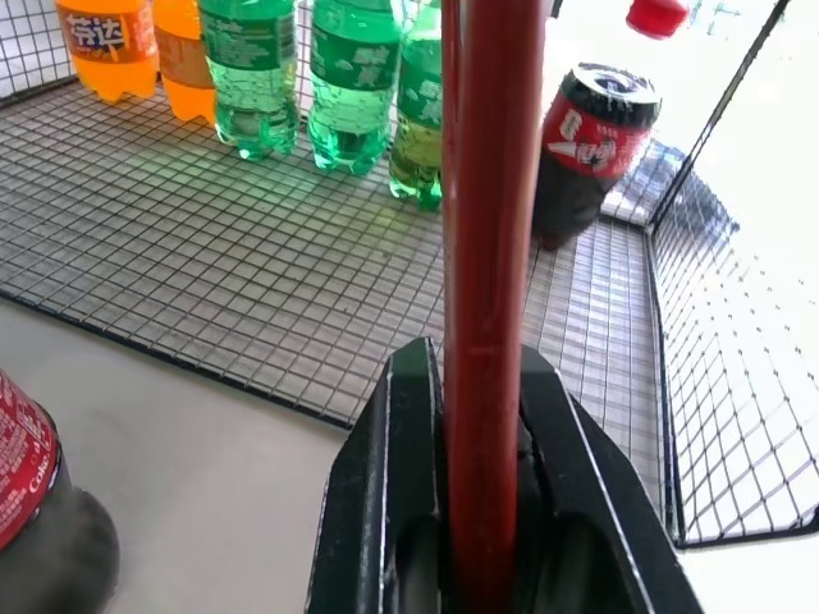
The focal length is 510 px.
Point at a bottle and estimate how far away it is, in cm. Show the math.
Position in the image: (248, 35)
Opposite edges: (214, 80), (295, 77)
Size in the image = √((295 - 214)² + (80 - 77)²) = 81 px
True size ≈ 5.2 cm
Depth = focal length · true size / size in the image = 510 · 5.2 / 81 = 32.7 cm
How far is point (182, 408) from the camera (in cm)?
21.9
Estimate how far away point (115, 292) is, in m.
0.258
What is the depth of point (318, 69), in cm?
31.9
